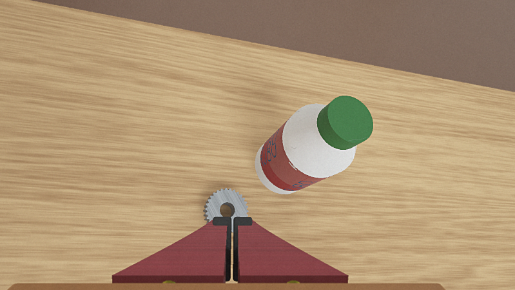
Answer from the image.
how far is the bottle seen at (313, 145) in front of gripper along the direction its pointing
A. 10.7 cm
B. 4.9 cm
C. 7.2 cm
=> B.
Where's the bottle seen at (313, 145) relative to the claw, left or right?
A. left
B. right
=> B.
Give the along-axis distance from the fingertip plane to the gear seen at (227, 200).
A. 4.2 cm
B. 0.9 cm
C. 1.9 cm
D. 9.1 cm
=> D.
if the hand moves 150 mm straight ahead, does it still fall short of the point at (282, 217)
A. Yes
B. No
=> B.
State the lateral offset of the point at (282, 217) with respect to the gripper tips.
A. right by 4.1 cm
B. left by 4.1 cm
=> A.
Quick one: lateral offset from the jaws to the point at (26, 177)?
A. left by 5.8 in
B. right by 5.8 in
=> A.
